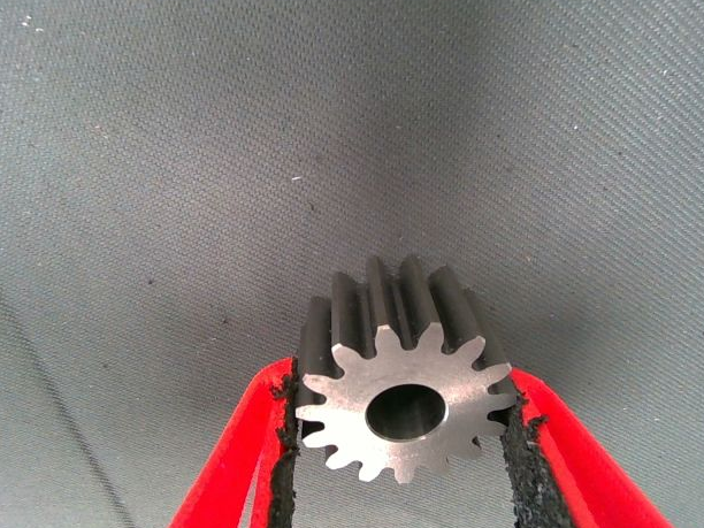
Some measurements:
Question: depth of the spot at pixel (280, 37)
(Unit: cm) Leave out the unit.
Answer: 7.4

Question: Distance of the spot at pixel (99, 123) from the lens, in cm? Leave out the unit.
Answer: 8.0

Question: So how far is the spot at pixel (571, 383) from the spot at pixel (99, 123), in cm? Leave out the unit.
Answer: 12.3

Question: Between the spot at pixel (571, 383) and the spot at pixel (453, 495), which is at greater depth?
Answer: spot at pixel (453, 495)

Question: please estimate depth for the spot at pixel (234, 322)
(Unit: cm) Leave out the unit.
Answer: 10.2

